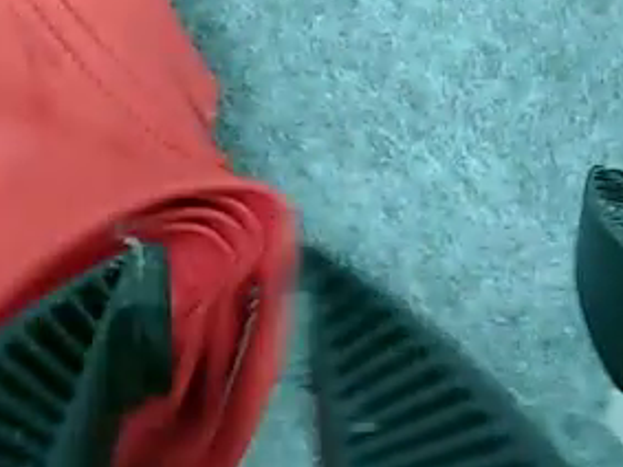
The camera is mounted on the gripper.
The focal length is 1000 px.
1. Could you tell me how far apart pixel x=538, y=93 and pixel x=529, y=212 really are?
3.1 centimeters
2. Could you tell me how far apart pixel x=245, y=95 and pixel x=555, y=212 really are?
8.2 centimeters
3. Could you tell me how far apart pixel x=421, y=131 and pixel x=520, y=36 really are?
3.9 centimeters
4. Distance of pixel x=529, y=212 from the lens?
25.2 centimeters
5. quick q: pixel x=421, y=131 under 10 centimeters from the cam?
No
